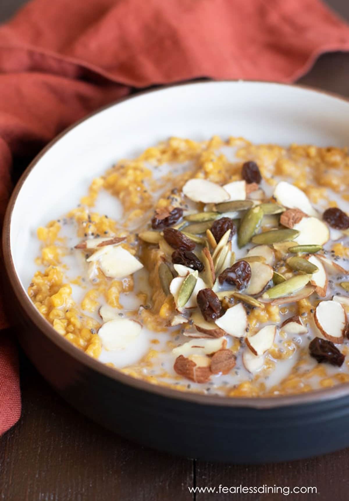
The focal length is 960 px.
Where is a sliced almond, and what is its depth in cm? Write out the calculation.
Position in the image: (116, 261)
Endpoints: (90, 256), (142, 267)
Size in pixels = √((142 − 90)² + (267 − 256)²) = 53 px
Real size ≈ 1.8 cm
Depth = focal length × real size ÷ size in pixels = 960 × 1.8 ÷ 53 = 32.6 cm
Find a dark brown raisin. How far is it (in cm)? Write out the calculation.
Position in the image: (326, 352)
Endpoints: (310, 343), (343, 361)
Size in pixels = √((343 − 310)² + (361 − 343)²) = 38 px
Real size ≈ 1.1 cm
Depth = focal length × real size ÷ size in pixels = 960 × 1.1 ÷ 38 = 27.8 cm
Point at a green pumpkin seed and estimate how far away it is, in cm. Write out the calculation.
Position in the image: (275, 236)
Endpoints: (252, 239), (299, 232)
Size in pixels = √((299 − 252)² + (239 − 232)²) = 48 px
Real size ≈ 1.6 cm
Depth = focal length × real size ÷ size in pixels = 960 × 1.6 ÷ 48 = 32.0 cm
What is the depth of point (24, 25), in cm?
41.0
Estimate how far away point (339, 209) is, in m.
0.336
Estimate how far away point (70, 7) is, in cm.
41.9
